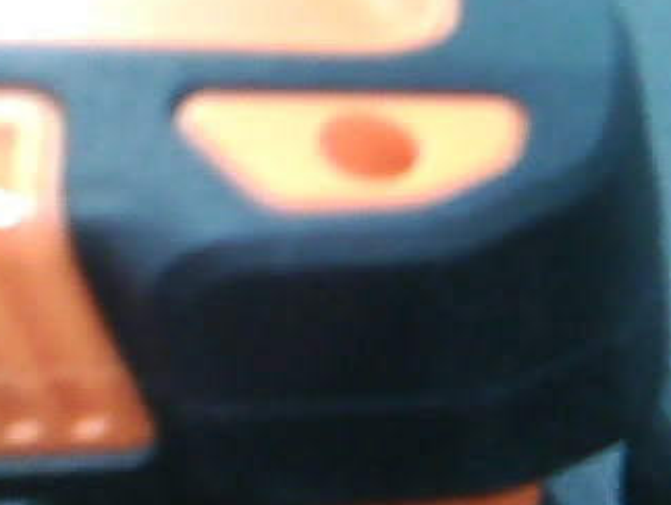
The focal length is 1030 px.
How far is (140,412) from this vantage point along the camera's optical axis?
0.202ft

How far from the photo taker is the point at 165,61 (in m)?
0.060

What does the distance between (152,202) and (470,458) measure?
0.025 meters

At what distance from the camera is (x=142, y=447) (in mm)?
63

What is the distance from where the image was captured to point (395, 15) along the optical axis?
0.208 ft

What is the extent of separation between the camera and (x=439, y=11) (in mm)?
65

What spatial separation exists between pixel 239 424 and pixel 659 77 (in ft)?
1.137

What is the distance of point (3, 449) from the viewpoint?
0.208 feet

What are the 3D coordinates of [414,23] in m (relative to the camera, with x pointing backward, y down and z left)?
(-0.063, -0.014, -0.005)

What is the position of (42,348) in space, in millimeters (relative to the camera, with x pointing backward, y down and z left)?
(-59, 5, 17)

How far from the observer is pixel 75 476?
65 mm

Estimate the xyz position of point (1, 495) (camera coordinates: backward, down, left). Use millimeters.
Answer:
(-67, 15, 21)

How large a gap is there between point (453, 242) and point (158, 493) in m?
0.026

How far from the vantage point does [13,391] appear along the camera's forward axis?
6.1cm

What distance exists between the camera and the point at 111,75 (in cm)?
5.9
